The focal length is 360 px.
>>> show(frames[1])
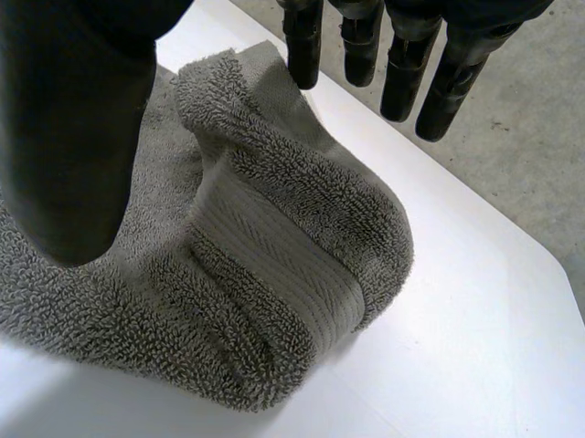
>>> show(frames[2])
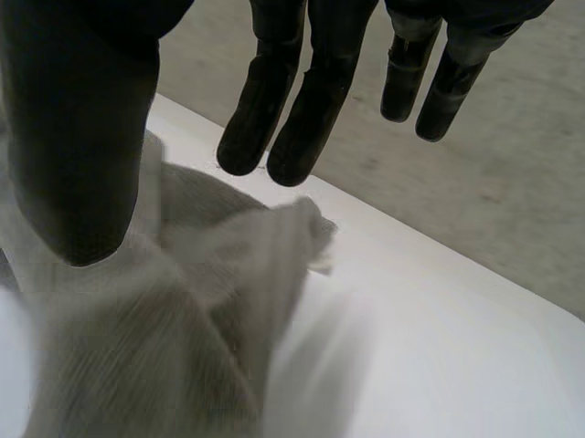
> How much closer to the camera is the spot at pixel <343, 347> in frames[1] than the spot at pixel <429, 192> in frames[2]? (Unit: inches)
16.9 inches
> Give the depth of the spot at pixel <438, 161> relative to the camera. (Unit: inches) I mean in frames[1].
around 25.7 inches
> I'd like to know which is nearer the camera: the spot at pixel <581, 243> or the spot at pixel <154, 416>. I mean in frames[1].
the spot at pixel <154, 416>
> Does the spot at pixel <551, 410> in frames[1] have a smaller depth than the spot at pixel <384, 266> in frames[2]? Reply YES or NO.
YES
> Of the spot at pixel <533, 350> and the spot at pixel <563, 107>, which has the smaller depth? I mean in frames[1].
the spot at pixel <533, 350>
